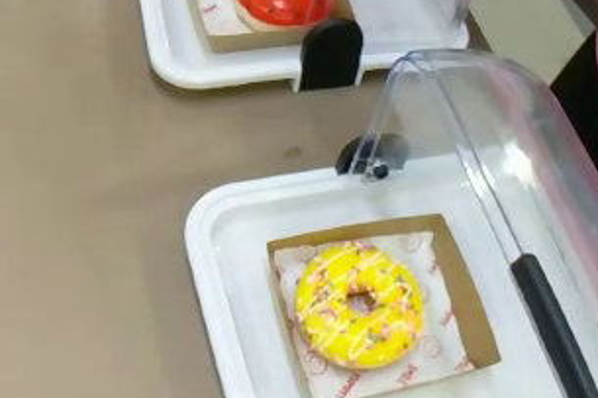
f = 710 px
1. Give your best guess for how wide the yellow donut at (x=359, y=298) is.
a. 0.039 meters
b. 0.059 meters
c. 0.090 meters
c.
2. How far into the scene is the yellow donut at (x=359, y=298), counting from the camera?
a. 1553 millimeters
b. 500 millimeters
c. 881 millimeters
b.
